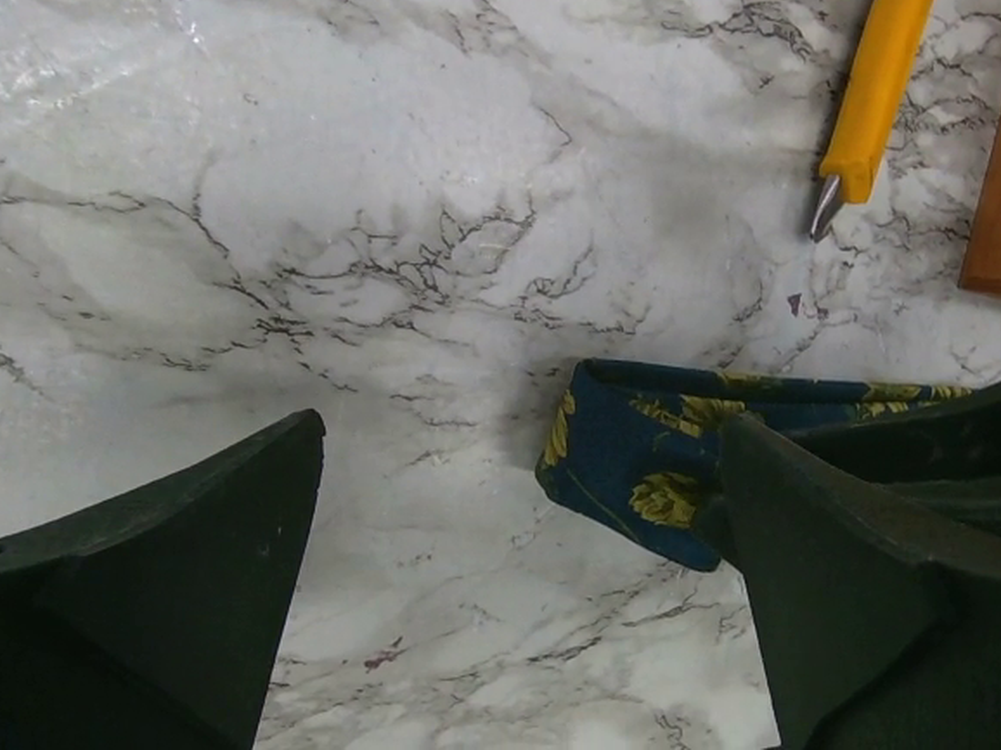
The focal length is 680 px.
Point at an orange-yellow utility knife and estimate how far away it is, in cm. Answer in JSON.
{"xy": [889, 52], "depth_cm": 24.2}
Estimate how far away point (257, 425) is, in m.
0.189
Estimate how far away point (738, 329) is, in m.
0.261
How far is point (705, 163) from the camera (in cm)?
24.0
